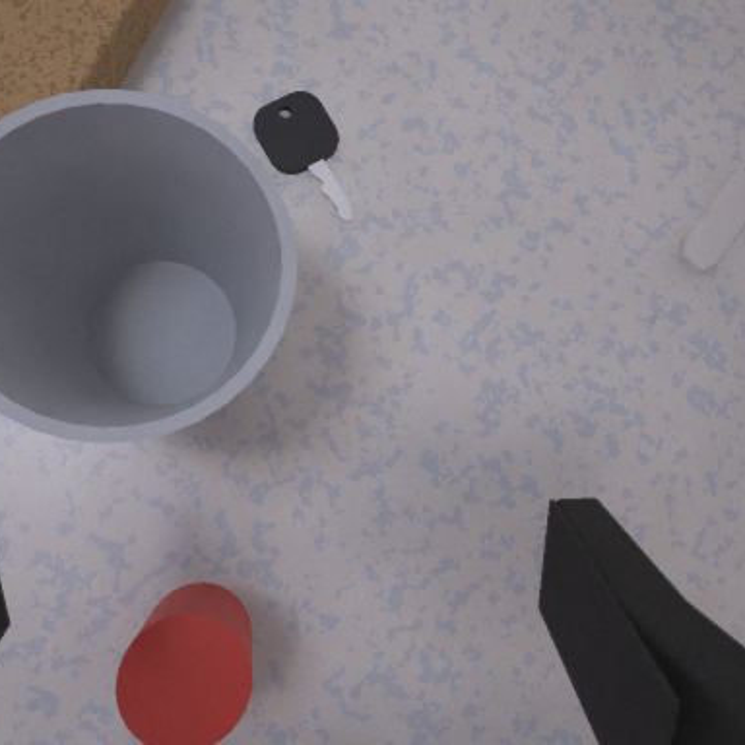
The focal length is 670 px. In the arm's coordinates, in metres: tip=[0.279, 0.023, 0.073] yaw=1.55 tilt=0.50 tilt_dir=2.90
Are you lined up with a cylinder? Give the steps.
Cylinder: pixel (189, 668)
Spot straight below the gripper: (262, 518)
Offset right in the picture ≈ -0.018 m
Offset up in the picture ≈ -0.030 m
Picture right, in the arm's axes = (cos(yaw), sin(yaw)) = (cos(1.55), sin(1.55)) = (0.021, 1.000)
Picture up, in the arm's axes = (-sin(yaw), cos(yaw)) = (-1.000, 0.021)
Move = offset right · picture right + offset up · picture up = -0.018 · (0.021, 1.000) + (-0.030) · (-1.000, 0.021) = (0.030, -0.019) m
Target = tip + move = (0.279, 0.023) + (0.030, -0.019) = (0.309, 0.004) m
Distance to move = √(0.030² + (-0.019)²) = 0.036 m
Lined up (within 0.02 m)? 0.036 ≥ 0.02, so no
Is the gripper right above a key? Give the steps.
Key: pixel (301, 142)
Spot straight below the gripper: (262, 518)
Offset right in the picture ≈ 0.014 m
Offset up in the picture ≈ 0.118 m
Picture right, in the arm's axes = (cos(yaw), sin(yaw)) = (cos(1.55), sin(1.55)) = (0.021, 1.000)
Picture up, in the arm's axes = (-sin(yaw), cos(yaw)) = (-1.000, 0.021)
Move = offset right · picture right + offset up · picture up = 0.014 · (0.021, 1.000) + 0.118 · (-1.000, 0.021) = (-0.118, 0.016) m
Target = tip + move = (0.279, 0.023) + (-0.118, 0.016) = (0.161, 0.039) m
Distance to move = √((-0.118)² + 0.016²) = 0.119 m
Lined up (within 0.02 m)? 0.119 ≥ 0.02, so no
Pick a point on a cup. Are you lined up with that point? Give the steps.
Cup: pixel (105, 266)
Spot straight below the gripper: (262, 518)
Offset right in the picture ≈ -0.045 m
Offset up in the picture ≈ 0.074 m
Picture right, in the arm's axes = (cos(yaw), sin(yaw)) = (cos(1.55), sin(1.55)) = (0.021, 1.000)
Picture up, in the arm's axes = (-sin(yaw), cos(yaw)) = (-1.000, 0.021)
Move = offset right · picture right + offset up · picture up = -0.045 · (0.021, 1.000) + 0.074 · (-1.000, 0.021) = (-0.075, -0.043) m
Target = tip + move = (0.279, 0.023) + (-0.075, -0.043) = (0.204, -0.020) m
Distance to move = √((-0.075)² + (-0.043)²) = 0.086 m
Lined up (within 0.02 m)? 0.086 ≥ 0.02, so no
